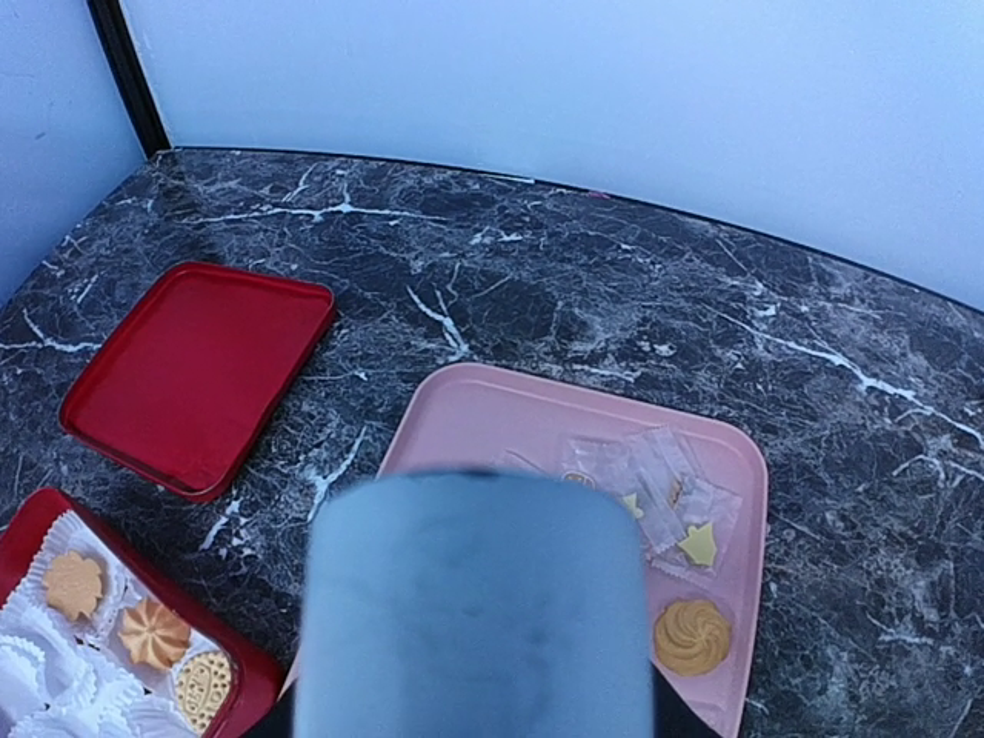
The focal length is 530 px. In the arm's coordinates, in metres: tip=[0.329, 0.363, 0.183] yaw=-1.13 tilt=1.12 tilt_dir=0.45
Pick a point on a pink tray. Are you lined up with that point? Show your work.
Pink tray: at (472, 414)
Going straight down, the gripper lands at: (485, 691)
Gap right in the image ≈ -0.007 m
Gap up in the image ≈ 0.161 m
Image right, in the arm's axes = (cos(yaw), sin(yaw)) = (cos(-1.13), sin(-1.13)) = (0.427, -0.904)
Image up, in the arm's axes = (-sin(yaw), cos(yaw)) = (0.904, 0.427)
Move = gap right * image right + gap up * image up = -0.007 * (0.427, -0.904) + 0.161 * (0.904, 0.427) = (0.143, 0.075) m
New position = tip + move = (0.329, 0.363) + (0.143, 0.075) = (0.472, 0.438) m
Distance to move = sqrt(0.143^2 + 0.075^2) = 0.161 m
Lined up (within 0.02 m)? 0.161 >= 0.02, so no
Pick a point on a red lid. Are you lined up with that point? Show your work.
Red lid: at (176, 398)
Going straight down, the gripper lands at: (485, 691)
Gap right in the image ≈ -0.220 m
Gap up in the image ≈ 0.174 m
Image right, in the arm's axes = (cos(yaw), sin(yaw)) = (cos(-1.13), sin(-1.13)) = (0.427, -0.904)
Image up, in the arm's axes = (-sin(yaw), cos(yaw)) = (0.904, 0.427)
Move = gap right * image right + gap up * image up = -0.220 * (0.427, -0.904) + 0.174 * (0.904, 0.427) = (0.063, 0.273) m
New position = tip + move = (0.329, 0.363) + (0.063, 0.273) = (0.392, 0.636) m
Distance to move = sqrt(0.063^2 + 0.273^2) = 0.280 m
Lined up (within 0.02 m)? 0.280 >= 0.02, so no
